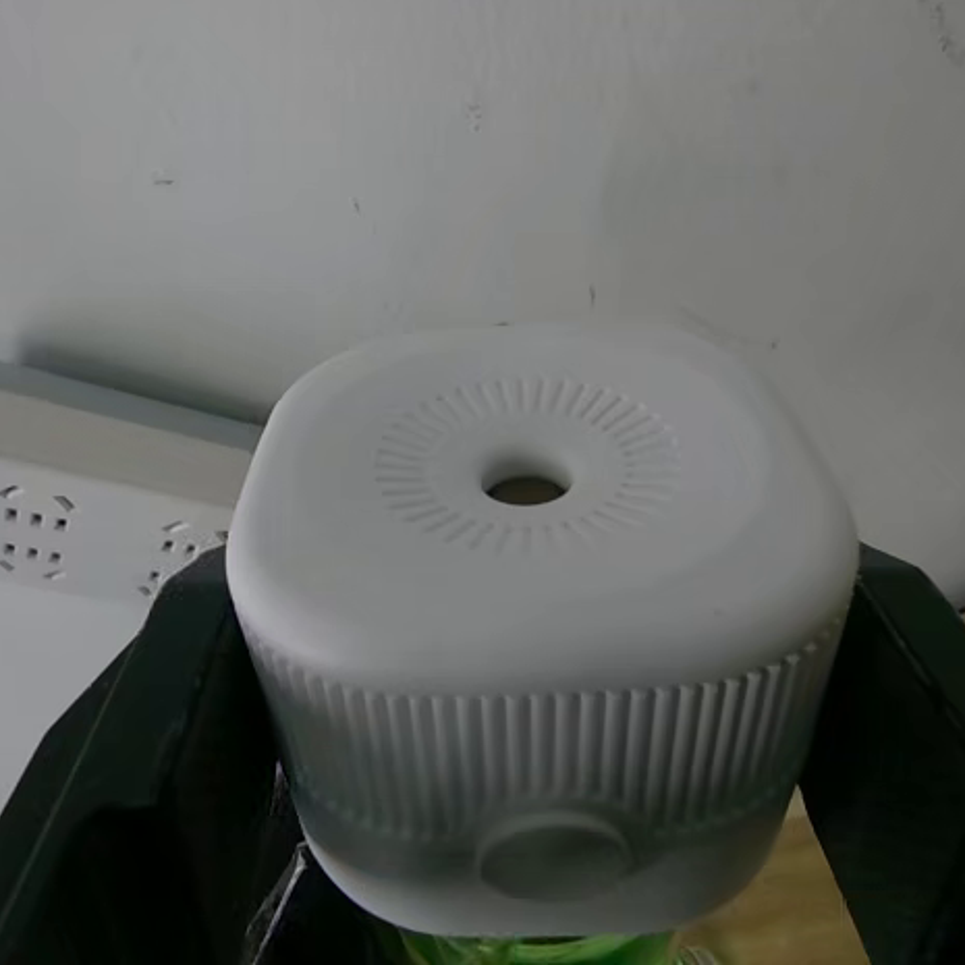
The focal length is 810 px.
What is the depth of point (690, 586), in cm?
6.4
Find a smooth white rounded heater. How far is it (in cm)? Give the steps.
Location: (542, 561)
Endpoints: (245, 630), (839, 630)
Span in pixels = 839 - 245 = 594 px
Actual span ≈ 4.9 cm
Depth = focal length * actual span / span in pixels = 810 * 4.9 / 594 = 6.7 cm
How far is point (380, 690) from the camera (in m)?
0.062
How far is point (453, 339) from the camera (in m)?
0.097
